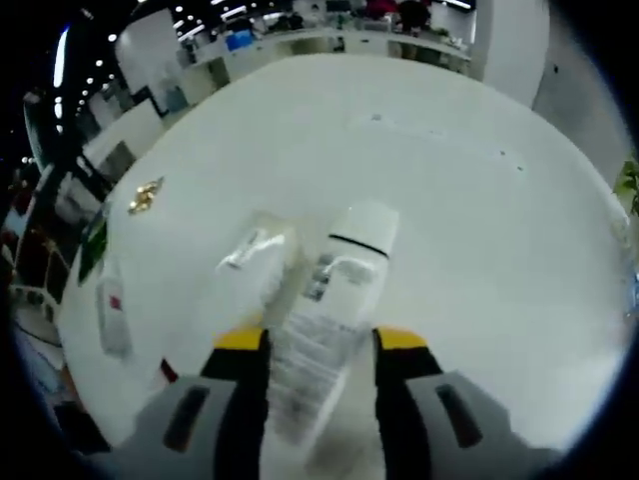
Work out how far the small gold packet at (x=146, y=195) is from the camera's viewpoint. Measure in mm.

230 mm

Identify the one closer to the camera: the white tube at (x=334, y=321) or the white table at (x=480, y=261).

the white tube

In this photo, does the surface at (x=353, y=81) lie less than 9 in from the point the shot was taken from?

no

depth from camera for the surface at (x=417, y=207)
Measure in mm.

169 mm

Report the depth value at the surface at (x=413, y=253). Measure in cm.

14.8 cm

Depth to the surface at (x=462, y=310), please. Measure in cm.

12.0 cm

